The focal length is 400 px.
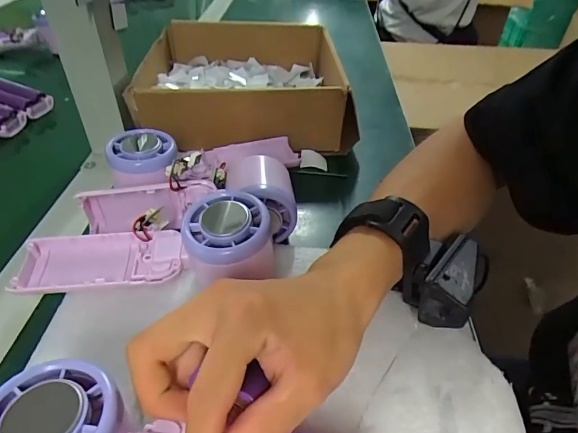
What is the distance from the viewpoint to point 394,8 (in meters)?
1.158

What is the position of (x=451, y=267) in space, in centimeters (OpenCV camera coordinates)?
(10.3, 3.2, 25.5)

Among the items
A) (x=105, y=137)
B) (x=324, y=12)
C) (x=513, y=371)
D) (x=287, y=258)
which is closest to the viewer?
(x=287, y=258)

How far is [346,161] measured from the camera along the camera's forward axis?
42.3 centimetres

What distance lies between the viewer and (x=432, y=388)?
0.234 metres

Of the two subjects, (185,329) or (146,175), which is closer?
(185,329)

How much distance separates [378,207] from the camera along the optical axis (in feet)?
0.884

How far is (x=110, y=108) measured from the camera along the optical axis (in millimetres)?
383

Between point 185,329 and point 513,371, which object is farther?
point 513,371

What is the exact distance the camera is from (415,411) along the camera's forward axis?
0.223 meters

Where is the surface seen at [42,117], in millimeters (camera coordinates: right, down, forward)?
(-287, -116, 469)

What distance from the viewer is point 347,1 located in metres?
0.877

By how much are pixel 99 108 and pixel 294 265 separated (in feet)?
0.810

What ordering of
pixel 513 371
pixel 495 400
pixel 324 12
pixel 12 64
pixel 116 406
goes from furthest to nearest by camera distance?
pixel 324 12, pixel 12 64, pixel 513 371, pixel 495 400, pixel 116 406

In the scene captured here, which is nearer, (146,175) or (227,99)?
(146,175)

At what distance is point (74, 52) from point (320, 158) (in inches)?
9.43

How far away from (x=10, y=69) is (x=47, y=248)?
47.9 cm

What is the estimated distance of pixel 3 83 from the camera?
473 millimetres

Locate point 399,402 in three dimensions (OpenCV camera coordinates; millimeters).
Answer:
(62, 105, 228)

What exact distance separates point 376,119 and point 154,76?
0.261 metres

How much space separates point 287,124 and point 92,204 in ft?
0.619

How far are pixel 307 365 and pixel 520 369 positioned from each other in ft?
0.819

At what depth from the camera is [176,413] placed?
0.587 feet
